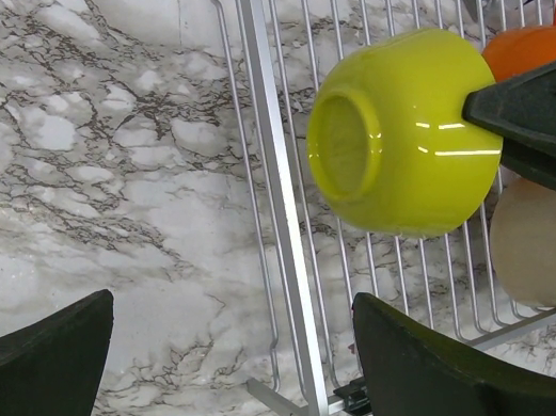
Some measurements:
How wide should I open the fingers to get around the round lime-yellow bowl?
3.6 inches
